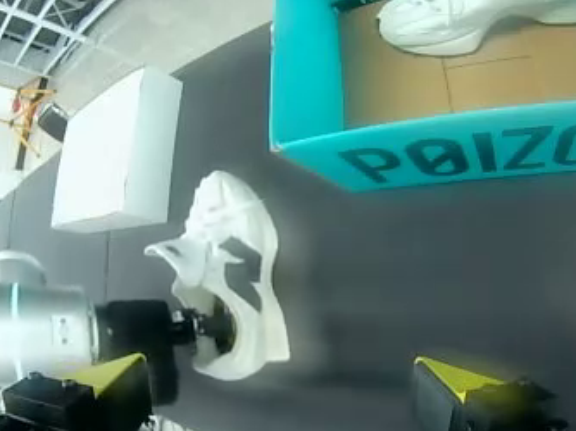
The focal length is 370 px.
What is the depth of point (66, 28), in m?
3.200
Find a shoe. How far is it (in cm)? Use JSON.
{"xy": [225, 252], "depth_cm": 44.9}
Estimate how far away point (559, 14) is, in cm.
27.2
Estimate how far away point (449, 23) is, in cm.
32.8
